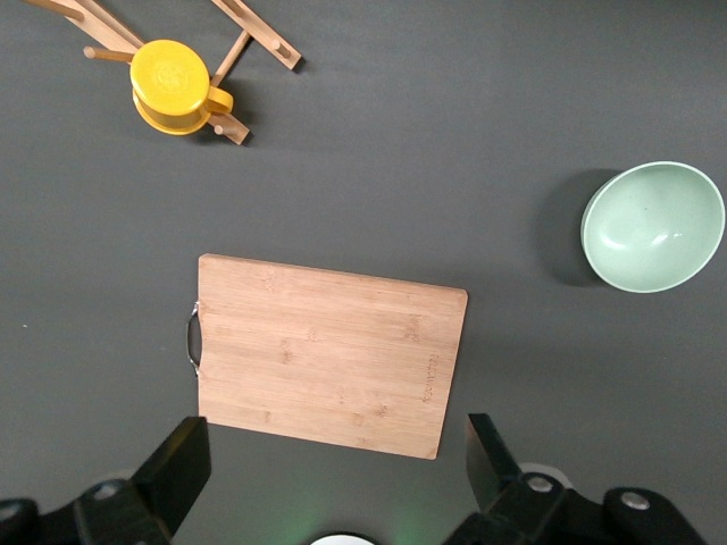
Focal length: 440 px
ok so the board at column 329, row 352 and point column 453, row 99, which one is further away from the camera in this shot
The board at column 329, row 352 is further.
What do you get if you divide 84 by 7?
Dividing 84 by 7 gives 12.
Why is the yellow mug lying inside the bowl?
The yellow mug isn't in the bowl; it's hanging on a peg of the wooden rack.
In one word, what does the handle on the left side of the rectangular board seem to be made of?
Metal
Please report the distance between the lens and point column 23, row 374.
Looks like 629 millimeters.
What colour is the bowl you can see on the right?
Pale mint green
